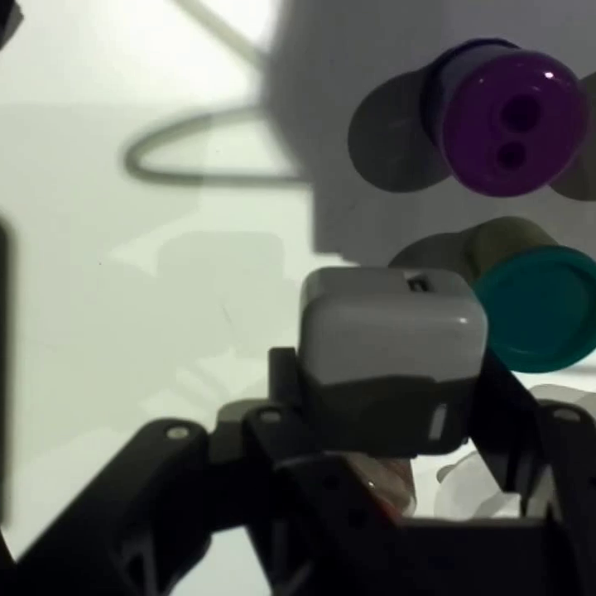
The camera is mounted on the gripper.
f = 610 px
### How much jaw opening does the white block at (394, 332) require, in cm? Roughly is fine.
5

### Which of the purple jar at (513, 125) and the teal-lidded cup at (546, 310) is at the front, depth-wise?
purple jar

### Report the point-to-point distance between the white block at (394, 332) and the purple jar at (513, 125). [cm] Roughly is fine.
8

### i need the depth for the white block at (394, 332)
[cm] Roughly is fine.
15

